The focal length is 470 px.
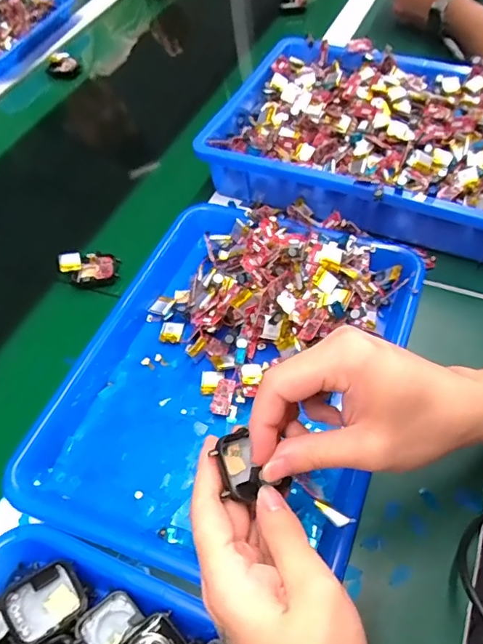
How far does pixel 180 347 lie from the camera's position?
427 mm

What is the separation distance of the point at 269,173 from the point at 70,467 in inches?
12.89

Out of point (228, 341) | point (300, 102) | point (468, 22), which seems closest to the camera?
point (228, 341)

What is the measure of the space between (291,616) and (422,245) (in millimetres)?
382

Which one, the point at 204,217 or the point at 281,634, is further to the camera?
the point at 204,217

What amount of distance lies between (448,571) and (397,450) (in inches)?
5.30

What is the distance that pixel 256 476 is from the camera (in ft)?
0.791

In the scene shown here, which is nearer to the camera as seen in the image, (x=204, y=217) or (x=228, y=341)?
(x=228, y=341)

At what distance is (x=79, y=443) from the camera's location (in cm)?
38.1

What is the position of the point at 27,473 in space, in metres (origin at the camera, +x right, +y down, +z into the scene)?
(-0.160, 0.119, 0.364)

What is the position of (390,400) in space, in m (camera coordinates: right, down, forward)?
(0.074, 0.040, 0.223)

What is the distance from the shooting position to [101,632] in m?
0.285

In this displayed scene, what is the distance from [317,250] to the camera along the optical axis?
16.82 inches

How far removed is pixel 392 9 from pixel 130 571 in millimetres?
811

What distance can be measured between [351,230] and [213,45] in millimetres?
1329

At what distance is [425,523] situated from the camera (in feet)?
1.041

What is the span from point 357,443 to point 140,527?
18.6cm

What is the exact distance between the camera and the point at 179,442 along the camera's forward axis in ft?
1.208

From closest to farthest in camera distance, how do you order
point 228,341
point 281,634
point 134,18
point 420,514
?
1. point 281,634
2. point 420,514
3. point 228,341
4. point 134,18

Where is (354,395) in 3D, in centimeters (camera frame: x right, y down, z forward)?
(5.6, 3.8, 22.5)

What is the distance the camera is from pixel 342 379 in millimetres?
222

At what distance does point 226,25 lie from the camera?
1.457m
